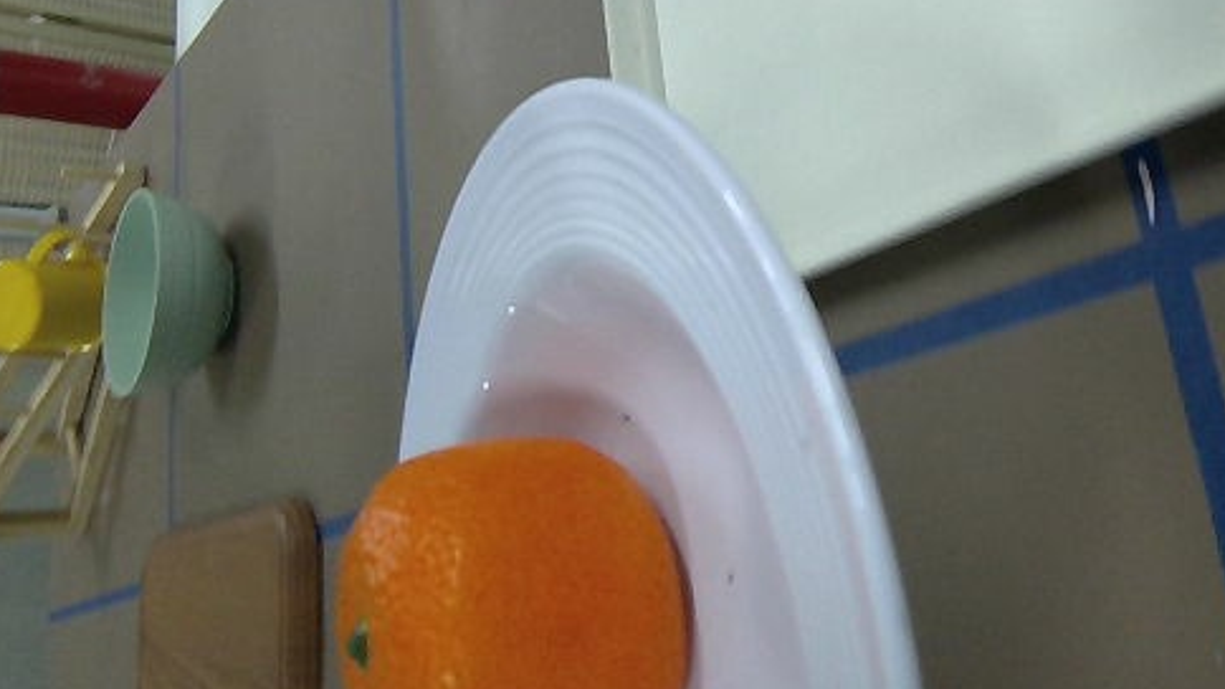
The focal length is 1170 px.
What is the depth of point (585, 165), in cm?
19.4
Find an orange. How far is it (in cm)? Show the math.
Pixel: (515, 626)
Edge pixels: (337, 628), (687, 628)
Span in the image = 687 - 337 = 350 px
Actual span: about 5.8 cm
Depth = focal length * actual span / span in the image = 1170 * 5.8 / 350 = 19.4 cm
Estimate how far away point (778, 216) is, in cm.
37.3
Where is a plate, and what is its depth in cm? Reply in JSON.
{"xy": [616, 305], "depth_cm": 20.5}
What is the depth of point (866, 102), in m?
0.35
